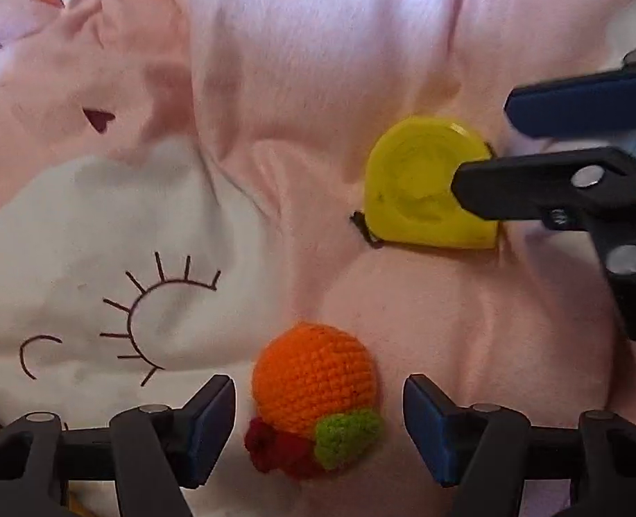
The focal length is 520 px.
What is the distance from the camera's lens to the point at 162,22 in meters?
0.21

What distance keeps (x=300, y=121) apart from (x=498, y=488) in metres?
0.16

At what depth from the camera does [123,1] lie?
0.21m

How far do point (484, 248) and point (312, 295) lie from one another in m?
0.07

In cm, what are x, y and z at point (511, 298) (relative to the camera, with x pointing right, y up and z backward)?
(6.6, -1.3, -16.7)

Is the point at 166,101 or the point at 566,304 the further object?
the point at 166,101

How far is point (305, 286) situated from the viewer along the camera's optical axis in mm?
196

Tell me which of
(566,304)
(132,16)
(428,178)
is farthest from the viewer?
(132,16)

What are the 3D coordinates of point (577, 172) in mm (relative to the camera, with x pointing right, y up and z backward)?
(55, 19, -100)

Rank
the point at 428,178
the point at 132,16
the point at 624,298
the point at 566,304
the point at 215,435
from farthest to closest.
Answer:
1. the point at 132,16
2. the point at 428,178
3. the point at 566,304
4. the point at 215,435
5. the point at 624,298

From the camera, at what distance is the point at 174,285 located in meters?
0.19

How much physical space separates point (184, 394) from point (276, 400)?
6.5cm

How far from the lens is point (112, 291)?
186 mm

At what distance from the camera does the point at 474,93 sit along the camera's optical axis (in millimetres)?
187

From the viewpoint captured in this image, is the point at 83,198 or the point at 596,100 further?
the point at 83,198

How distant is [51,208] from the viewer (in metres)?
0.19

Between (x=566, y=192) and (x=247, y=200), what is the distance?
0.448 feet

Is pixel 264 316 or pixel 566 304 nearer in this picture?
pixel 566 304

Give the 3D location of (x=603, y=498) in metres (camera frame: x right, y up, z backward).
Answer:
(0.042, -0.035, -0.062)

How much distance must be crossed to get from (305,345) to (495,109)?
0.375 feet

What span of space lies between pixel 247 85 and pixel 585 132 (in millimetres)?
129

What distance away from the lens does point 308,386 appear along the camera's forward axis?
13.8 cm

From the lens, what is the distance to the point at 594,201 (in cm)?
9.1
